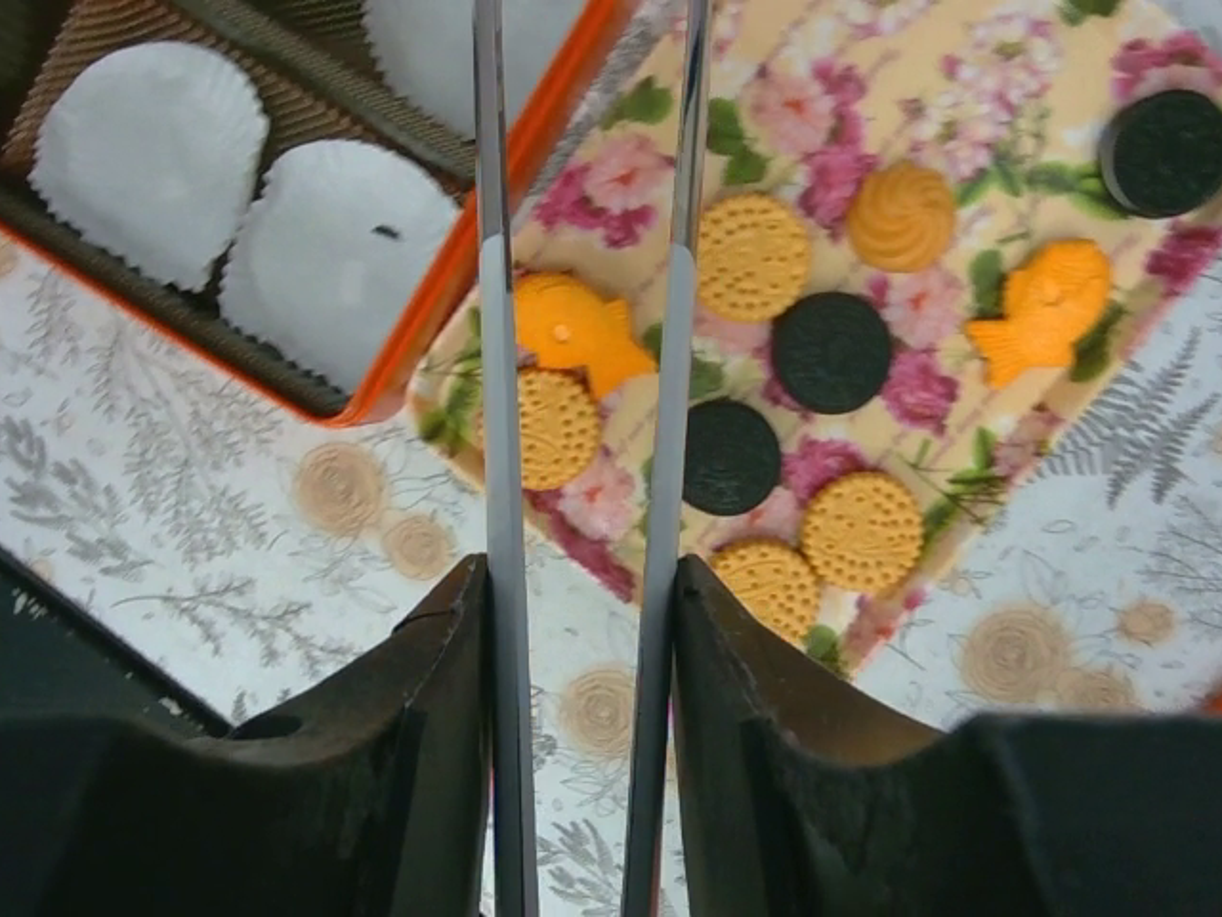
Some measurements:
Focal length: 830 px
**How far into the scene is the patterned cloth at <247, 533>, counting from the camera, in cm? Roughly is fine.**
Roughly 35 cm from the viewpoint.

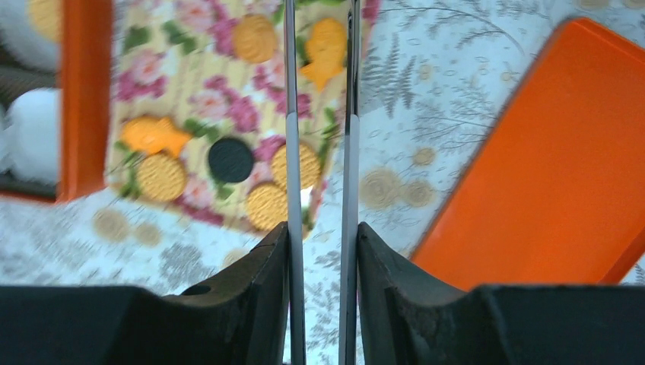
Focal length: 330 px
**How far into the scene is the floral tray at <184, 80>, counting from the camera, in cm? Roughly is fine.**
Roughly 31 cm from the viewpoint.

